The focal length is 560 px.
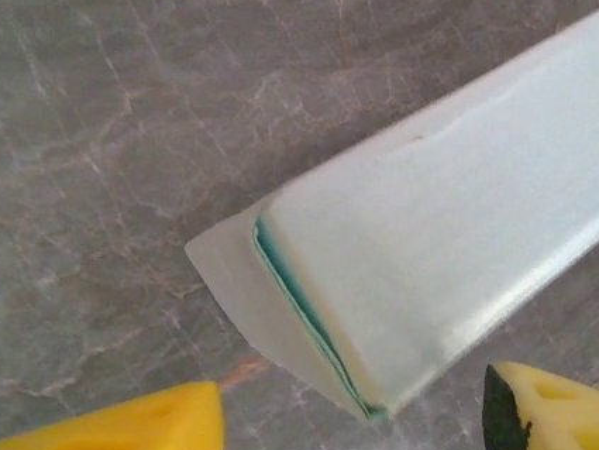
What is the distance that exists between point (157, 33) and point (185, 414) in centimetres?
14.0

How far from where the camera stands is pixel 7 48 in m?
0.170

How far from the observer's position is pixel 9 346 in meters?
0.170

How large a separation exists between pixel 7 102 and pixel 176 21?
0.189ft

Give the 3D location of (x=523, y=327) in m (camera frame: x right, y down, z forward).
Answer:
(0.094, 0.043, 0.228)

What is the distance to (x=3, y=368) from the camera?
169 millimetres

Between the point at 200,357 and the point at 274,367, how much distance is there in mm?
25

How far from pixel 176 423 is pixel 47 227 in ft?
0.378

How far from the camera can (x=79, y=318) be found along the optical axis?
17.6 centimetres

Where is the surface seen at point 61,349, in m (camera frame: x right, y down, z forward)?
(-0.071, 0.037, 0.174)

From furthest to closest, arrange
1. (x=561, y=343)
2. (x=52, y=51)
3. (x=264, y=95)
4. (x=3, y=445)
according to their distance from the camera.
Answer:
(x=561, y=343) > (x=264, y=95) > (x=52, y=51) > (x=3, y=445)

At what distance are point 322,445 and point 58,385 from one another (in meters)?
0.089

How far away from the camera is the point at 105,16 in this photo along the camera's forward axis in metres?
0.178

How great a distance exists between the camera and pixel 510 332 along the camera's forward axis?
8.88 inches

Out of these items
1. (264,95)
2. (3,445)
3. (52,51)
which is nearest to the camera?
(3,445)

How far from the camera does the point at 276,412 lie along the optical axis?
0.638 ft

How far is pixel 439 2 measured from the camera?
0.217 m

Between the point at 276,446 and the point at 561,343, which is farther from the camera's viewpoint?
the point at 561,343

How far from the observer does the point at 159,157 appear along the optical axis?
0.183 meters

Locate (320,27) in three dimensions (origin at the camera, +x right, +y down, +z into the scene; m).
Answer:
(0.008, -0.073, 0.201)

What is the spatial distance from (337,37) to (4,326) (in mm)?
145

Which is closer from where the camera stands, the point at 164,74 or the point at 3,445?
the point at 3,445

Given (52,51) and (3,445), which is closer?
(3,445)
